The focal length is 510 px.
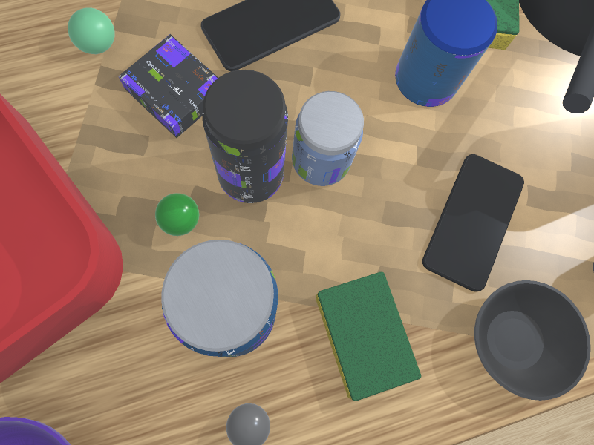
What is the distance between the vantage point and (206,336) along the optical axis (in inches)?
14.20

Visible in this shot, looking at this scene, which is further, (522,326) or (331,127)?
(522,326)

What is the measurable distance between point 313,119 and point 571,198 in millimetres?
309

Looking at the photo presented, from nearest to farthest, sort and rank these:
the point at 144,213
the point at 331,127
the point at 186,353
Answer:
the point at 331,127
the point at 186,353
the point at 144,213

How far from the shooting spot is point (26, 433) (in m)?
0.456

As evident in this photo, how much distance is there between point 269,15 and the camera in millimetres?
591

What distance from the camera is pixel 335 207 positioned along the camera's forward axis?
1.785 feet

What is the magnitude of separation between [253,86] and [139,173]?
7.81 inches

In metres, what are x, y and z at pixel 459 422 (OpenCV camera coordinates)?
(0.157, 0.193, 0.495)

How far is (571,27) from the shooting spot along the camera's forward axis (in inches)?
22.75

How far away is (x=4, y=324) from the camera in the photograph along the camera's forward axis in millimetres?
493

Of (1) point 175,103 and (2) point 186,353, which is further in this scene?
(1) point 175,103

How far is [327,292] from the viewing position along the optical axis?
1.608 ft

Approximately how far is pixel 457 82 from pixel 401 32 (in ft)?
0.379

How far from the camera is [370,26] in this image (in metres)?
0.604

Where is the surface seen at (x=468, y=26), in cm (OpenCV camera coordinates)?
(16.1, -18.4, 48.2)

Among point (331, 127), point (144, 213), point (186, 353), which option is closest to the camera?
point (331, 127)

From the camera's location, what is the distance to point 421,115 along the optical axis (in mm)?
577

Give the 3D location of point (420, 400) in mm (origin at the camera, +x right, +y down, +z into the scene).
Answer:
(120, 173, 499)

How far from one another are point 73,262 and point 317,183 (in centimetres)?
25.8

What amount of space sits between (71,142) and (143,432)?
1.005 ft

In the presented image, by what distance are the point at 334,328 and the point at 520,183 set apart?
10.26 inches
